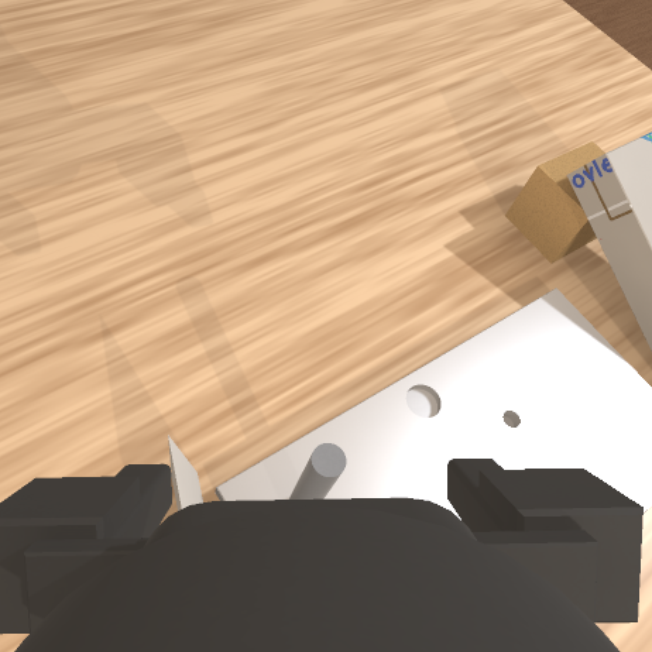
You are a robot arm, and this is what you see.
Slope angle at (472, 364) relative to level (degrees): 0 degrees
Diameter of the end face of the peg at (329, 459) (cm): 1.2 centimetres
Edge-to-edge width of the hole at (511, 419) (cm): 0.9 centimetres
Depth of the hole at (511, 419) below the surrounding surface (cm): 0.7 centimetres
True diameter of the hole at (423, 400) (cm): 1.7 centimetres
